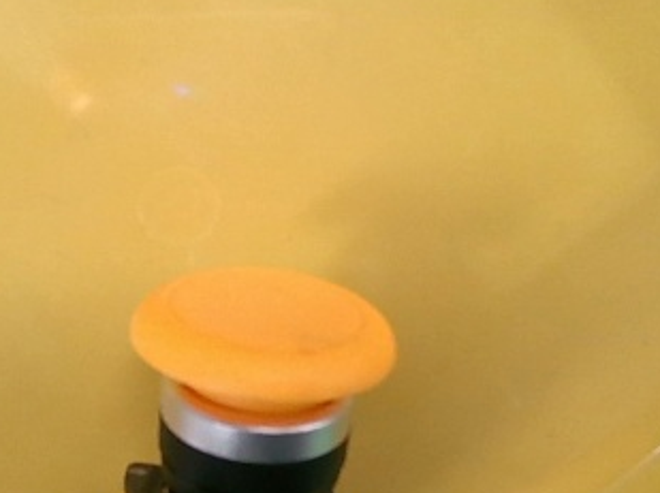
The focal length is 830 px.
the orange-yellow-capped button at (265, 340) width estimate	0.039 m
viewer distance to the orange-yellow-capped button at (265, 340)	0.119 m
